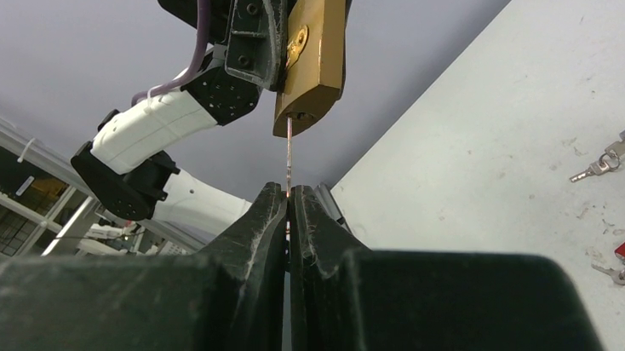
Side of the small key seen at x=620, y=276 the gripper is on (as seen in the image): left
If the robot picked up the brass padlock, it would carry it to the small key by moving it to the right in the frame.
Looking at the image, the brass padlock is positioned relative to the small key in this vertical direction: up.
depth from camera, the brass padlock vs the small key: closer
